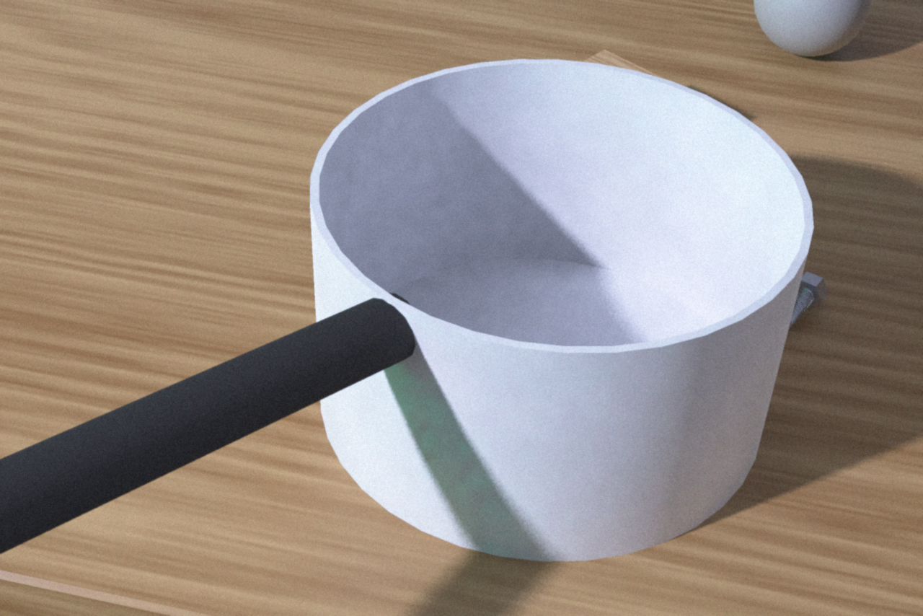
What is the depth value of the pot at <518, 254>? I need it in cm. Roughly is fine. Just the number. -> 68
What's nearer the camera in this picture, the point at <435, 429> or the point at <434, 188>? -> point at <435, 429>
Find the distance between the point at <748, 436> and the camera. I need it in cm. Roughly is fine. Just the number. -> 57
Find the depth of the point at <401, 128>. I need it in cm. Roughly is fine. Just the number. -> 61
What's the camera depth reading for the point at <690, 576>? I need it in cm. Roughly is fine. Just the number. -> 55
How much distance separates the camera from the point at <752, 214>? I need it in cm. Roughly is fine. Just the number. -> 61
